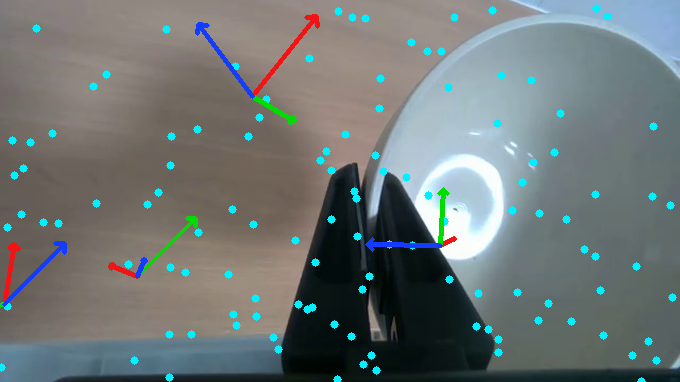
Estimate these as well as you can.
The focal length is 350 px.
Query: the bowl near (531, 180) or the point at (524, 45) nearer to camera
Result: the point at (524, 45)
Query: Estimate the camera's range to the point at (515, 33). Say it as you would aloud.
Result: eleven centimetres
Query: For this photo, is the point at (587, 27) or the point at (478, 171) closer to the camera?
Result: the point at (587, 27)
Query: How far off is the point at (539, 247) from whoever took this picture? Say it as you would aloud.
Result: sixteen centimetres
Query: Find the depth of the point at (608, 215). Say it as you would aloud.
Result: fifteen centimetres
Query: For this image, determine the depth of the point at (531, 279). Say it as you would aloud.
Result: sixteen centimetres
